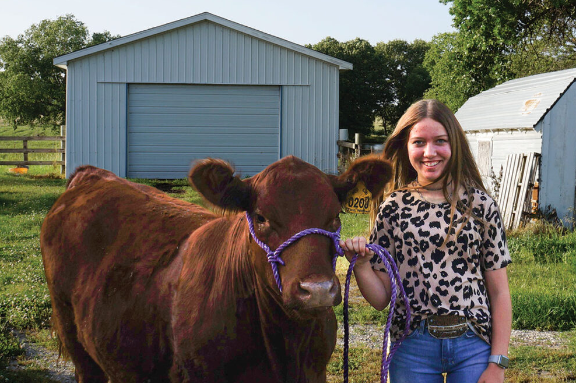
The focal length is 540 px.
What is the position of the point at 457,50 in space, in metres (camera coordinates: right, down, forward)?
(6.44, -5.35, 20.62)

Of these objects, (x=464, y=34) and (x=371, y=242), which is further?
(x=464, y=34)

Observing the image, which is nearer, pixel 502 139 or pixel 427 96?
pixel 502 139

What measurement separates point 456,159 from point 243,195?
1.02 m

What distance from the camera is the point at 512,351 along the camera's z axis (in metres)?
5.10

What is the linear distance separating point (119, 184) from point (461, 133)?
7.95 feet

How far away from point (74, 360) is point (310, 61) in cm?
1536

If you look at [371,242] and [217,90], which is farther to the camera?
[217,90]

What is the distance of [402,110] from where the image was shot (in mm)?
45958

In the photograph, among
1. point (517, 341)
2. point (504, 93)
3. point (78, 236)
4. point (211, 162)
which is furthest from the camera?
point (504, 93)

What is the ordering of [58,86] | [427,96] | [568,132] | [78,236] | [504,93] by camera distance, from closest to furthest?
[78,236]
[568,132]
[504,93]
[427,96]
[58,86]

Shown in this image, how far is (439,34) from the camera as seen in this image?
34739 millimetres

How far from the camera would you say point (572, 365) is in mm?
4786

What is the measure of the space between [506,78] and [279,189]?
20.5 meters

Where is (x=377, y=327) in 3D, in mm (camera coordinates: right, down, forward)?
(954, 1451, 5784)

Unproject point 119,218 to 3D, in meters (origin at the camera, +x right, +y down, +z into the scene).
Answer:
(-1.06, 0.17, 3.42)

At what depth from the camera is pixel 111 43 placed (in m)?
17.0

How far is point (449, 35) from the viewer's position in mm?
29912

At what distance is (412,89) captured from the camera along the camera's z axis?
46.5 m

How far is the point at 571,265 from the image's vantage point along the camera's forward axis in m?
7.66

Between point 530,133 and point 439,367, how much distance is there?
9923mm

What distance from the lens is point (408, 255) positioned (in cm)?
252

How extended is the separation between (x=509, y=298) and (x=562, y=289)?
191 inches
